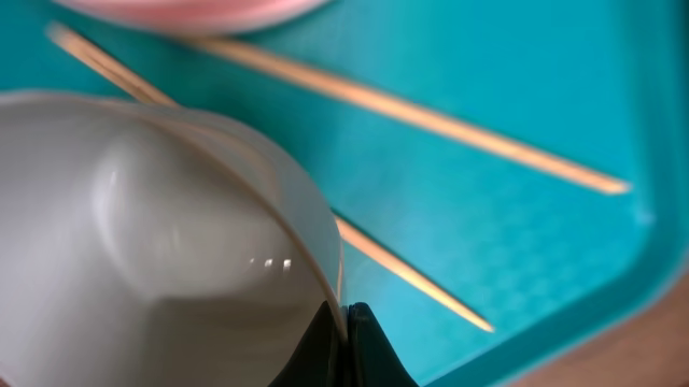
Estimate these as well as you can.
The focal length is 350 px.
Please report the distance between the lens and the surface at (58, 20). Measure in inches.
5.0 in
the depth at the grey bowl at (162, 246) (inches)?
5.3 in
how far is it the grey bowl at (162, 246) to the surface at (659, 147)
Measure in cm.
24.6 cm
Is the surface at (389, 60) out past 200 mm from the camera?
No
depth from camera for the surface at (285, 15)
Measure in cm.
13.6 cm
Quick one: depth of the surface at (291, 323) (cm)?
13.6 cm
